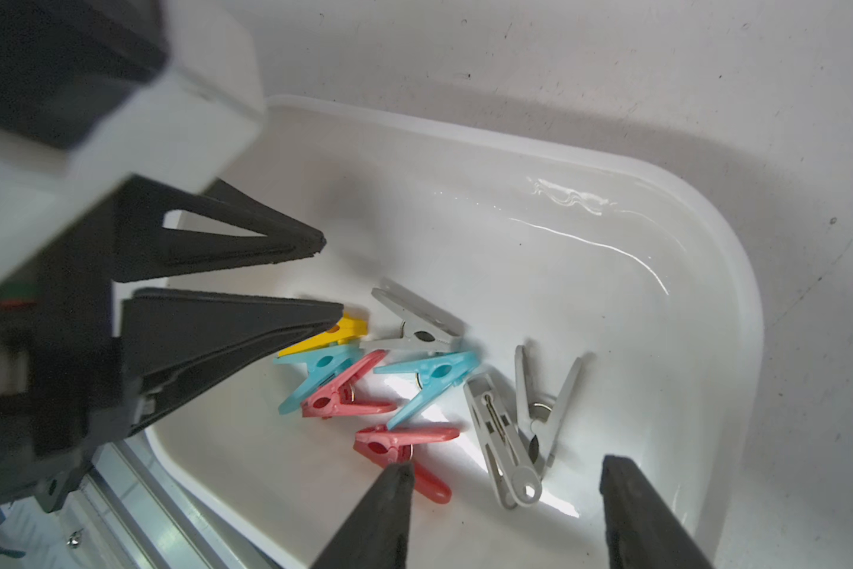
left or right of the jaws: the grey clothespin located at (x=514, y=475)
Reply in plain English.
To grasp the grey clothespin located at (x=514, y=475), the jaws have to slide right.
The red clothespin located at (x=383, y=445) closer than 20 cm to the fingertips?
yes
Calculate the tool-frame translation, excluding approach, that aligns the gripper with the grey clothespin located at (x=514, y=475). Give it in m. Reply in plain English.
To center the grey clothespin located at (x=514, y=475) on the tool axis, the gripper moves 0.014 m to the right and 0.080 m down.
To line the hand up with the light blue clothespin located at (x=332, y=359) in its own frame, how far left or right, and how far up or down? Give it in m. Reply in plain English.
The sideways and vertical offset from the gripper's axis to the light blue clothespin located at (x=332, y=359) is 0.082 m to the left and 0.064 m down.
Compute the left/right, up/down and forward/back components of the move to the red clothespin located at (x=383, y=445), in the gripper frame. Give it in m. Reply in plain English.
In the gripper's own frame, the offset from the fingertips to the red clothespin located at (x=383, y=445) is 0.050 m to the left, 0.089 m down and 0.076 m forward.
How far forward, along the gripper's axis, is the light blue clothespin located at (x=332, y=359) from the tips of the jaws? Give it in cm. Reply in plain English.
The approach-axis offset between the TCP and the light blue clothespin located at (x=332, y=359) is 10.7 cm.
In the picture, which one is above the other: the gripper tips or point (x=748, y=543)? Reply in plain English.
The gripper tips appear above point (x=748, y=543) in the picture.
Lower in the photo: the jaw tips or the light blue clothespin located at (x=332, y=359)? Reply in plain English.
In the photo, the jaw tips appear lower than the light blue clothespin located at (x=332, y=359).
